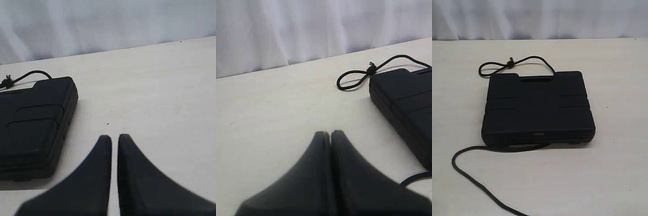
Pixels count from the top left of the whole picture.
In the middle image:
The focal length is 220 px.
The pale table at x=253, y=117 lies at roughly 46.7 centimetres from the camera.
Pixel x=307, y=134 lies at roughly 40.2 centimetres from the camera.
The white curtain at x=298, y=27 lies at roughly 61.6 centimetres from the camera.
